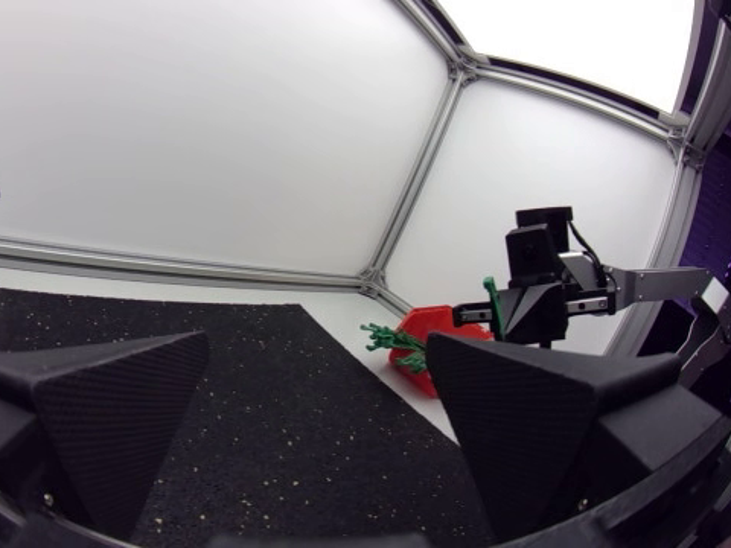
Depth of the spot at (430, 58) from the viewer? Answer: 82.9 cm.
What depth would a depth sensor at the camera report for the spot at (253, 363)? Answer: 47.1 cm.
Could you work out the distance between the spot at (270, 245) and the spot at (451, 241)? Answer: 49.6 cm.
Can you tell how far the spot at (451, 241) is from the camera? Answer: 94.8 cm.
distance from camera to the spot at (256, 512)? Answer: 25.4 cm.
